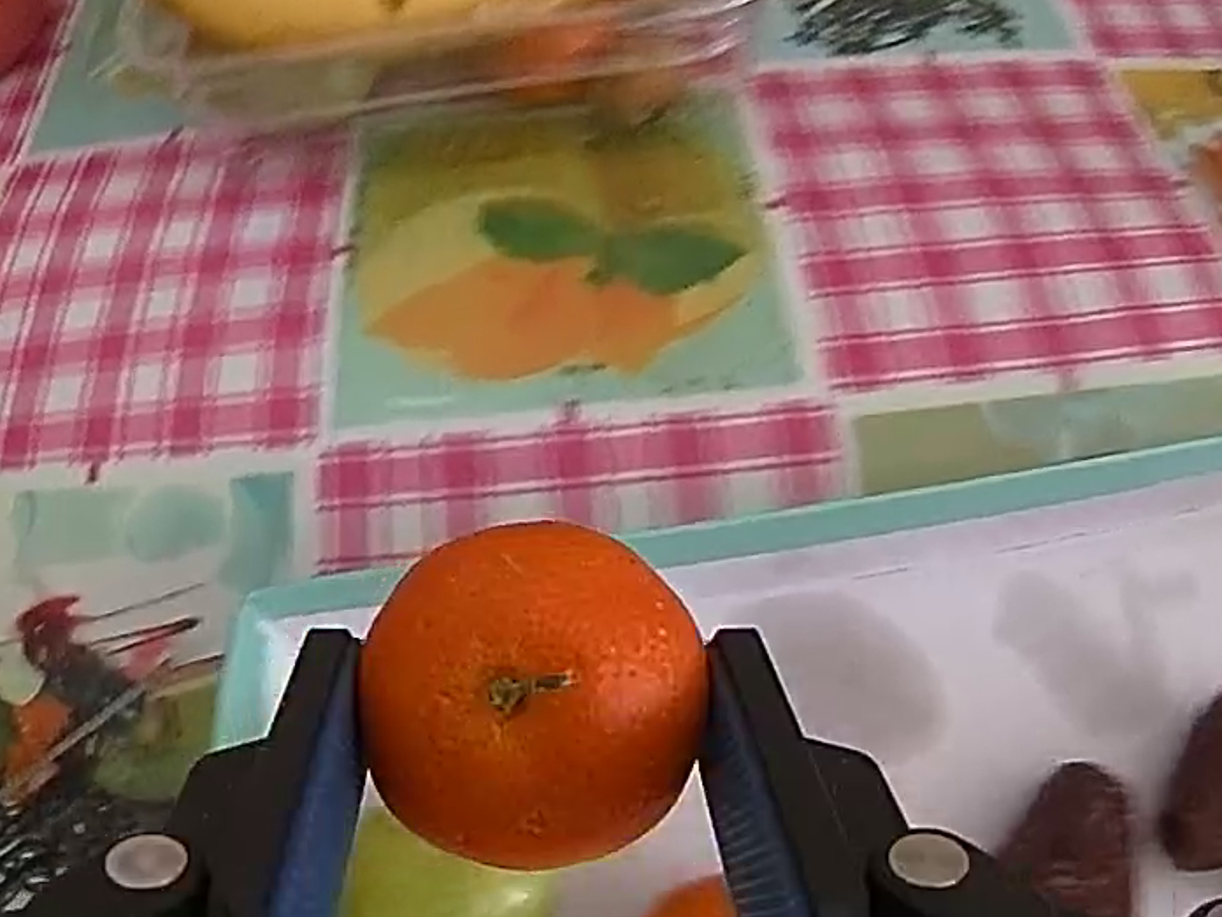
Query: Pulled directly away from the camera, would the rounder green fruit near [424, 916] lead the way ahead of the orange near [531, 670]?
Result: yes
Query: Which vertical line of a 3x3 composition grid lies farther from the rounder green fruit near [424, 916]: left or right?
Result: right
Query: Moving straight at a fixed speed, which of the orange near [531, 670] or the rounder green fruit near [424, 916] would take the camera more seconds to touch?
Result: the rounder green fruit
